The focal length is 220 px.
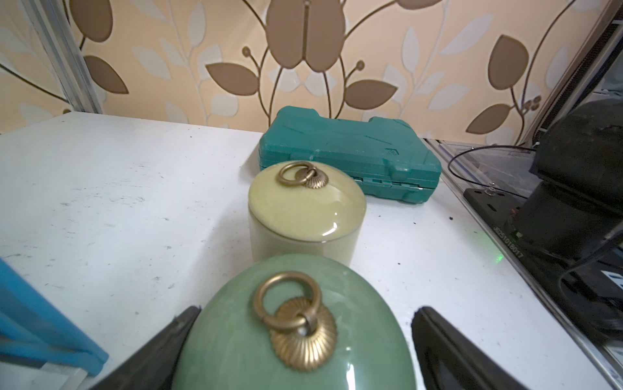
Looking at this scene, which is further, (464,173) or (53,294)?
(464,173)

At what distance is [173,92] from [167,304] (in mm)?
470

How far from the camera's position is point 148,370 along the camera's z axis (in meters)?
0.06

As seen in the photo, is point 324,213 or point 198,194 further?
point 198,194

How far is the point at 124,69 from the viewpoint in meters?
0.46

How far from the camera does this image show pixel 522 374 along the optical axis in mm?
152

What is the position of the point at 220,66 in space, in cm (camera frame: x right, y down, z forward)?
(-18.7, -24.8, 45.0)

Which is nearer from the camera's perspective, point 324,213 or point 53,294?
point 324,213

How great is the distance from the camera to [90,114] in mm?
419

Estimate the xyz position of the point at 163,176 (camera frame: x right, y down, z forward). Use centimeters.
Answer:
(-19.6, -2.2, 28.7)

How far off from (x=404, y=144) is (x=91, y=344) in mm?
356

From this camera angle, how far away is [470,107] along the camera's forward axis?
1.576 feet

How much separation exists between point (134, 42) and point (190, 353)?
585mm

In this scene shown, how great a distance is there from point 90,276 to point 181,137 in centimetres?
26.4

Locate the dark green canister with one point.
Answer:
(293, 334)

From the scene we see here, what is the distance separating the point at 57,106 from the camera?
0.42m

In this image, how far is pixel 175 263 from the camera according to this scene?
191mm

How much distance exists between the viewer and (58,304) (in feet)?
0.51
